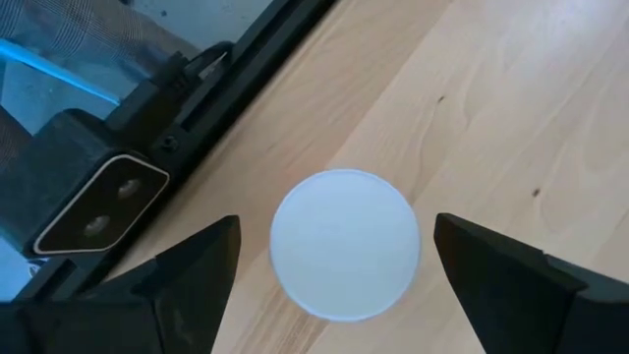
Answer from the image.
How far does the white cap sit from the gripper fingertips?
Around 1.7cm, I'd say.

